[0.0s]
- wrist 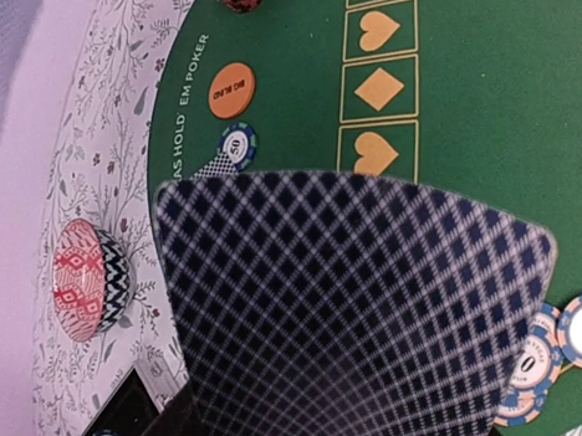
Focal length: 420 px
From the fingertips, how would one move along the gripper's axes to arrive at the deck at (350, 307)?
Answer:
right: 0.4 cm, up: 4.3 cm and back: 1.6 cm
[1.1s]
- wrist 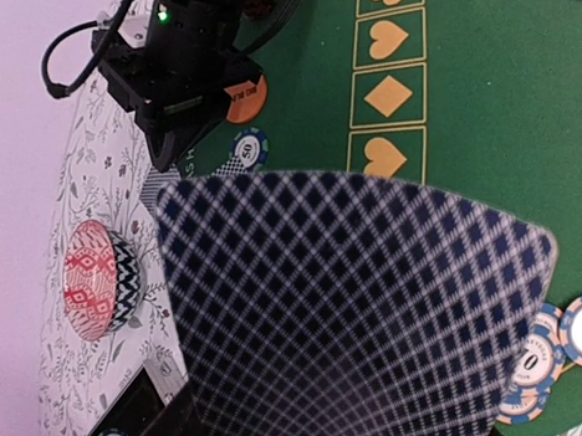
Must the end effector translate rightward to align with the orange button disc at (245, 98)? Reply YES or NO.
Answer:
NO
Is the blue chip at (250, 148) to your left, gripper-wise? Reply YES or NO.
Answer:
YES
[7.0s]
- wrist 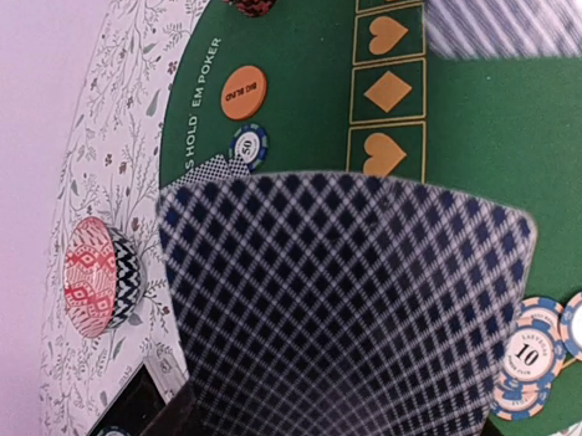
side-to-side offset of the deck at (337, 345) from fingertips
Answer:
right: 0.2 cm
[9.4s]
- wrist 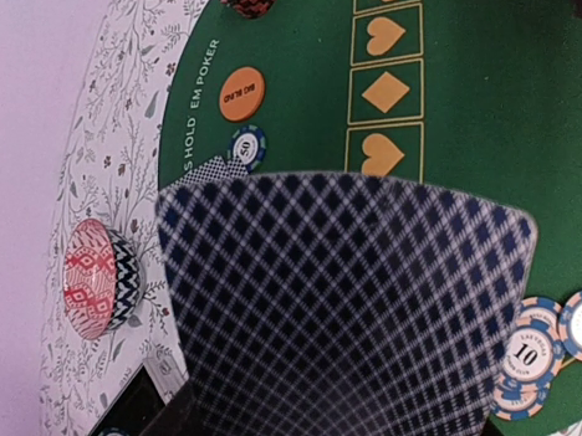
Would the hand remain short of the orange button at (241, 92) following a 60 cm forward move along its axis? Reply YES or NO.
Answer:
NO
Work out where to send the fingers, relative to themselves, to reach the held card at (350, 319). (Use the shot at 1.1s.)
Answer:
right: 0.4 cm, up: 4.2 cm and back: 1.7 cm
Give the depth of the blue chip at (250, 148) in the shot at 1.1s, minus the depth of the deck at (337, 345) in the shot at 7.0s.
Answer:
27.1 cm
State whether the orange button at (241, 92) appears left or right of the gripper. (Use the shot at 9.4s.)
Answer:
left
